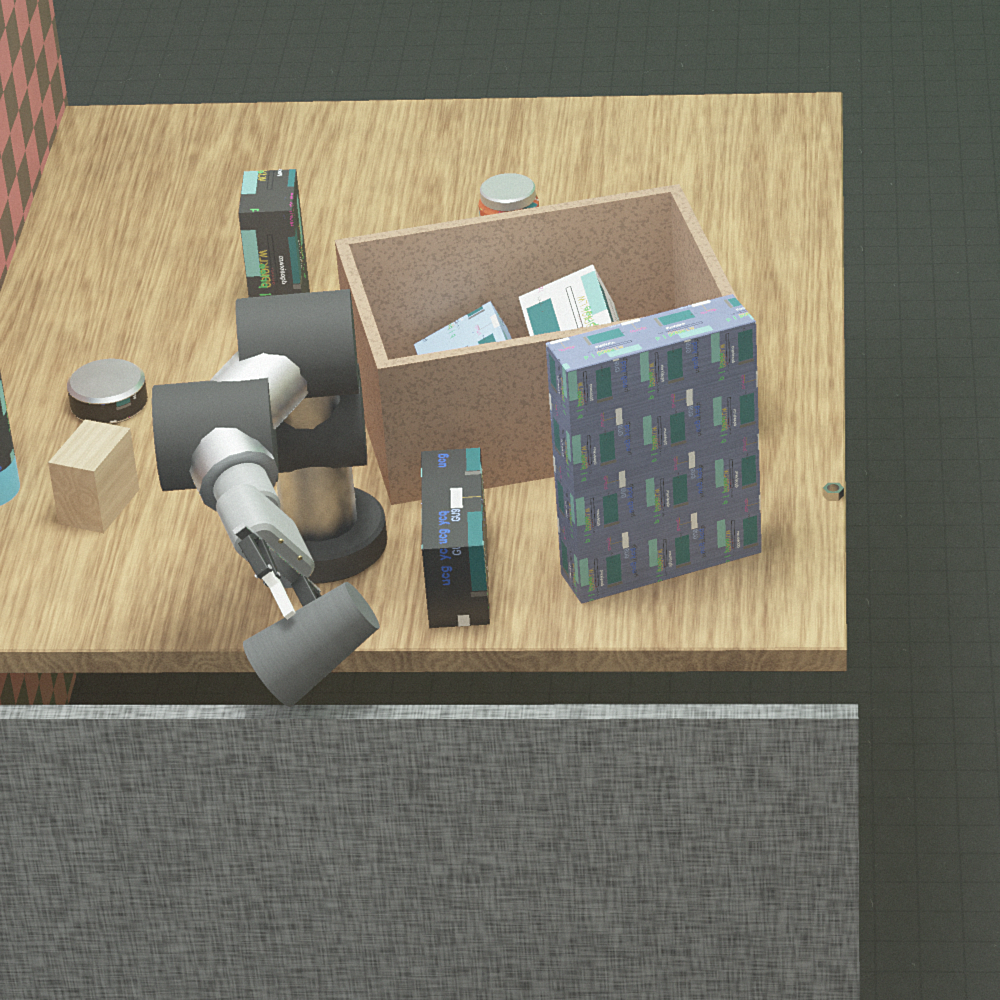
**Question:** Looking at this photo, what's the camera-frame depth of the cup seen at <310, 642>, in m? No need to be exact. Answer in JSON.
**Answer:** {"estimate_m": 3.1}

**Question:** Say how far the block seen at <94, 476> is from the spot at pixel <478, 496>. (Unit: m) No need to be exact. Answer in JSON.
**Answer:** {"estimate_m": 0.4}

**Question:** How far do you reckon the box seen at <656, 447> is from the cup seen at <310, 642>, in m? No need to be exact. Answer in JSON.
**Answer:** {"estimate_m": 0.5}

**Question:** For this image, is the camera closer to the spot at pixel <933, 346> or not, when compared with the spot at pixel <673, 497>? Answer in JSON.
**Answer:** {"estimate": false}

